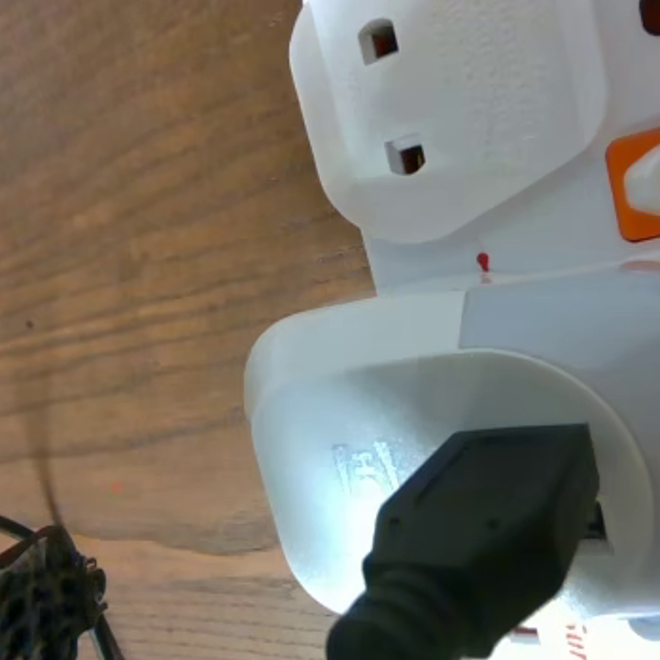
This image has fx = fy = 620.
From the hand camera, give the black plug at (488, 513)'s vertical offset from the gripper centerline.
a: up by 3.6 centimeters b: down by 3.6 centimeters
a

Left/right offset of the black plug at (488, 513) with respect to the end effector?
right by 1.1 centimeters

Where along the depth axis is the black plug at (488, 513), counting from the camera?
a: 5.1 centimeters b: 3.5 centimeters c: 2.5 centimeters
a

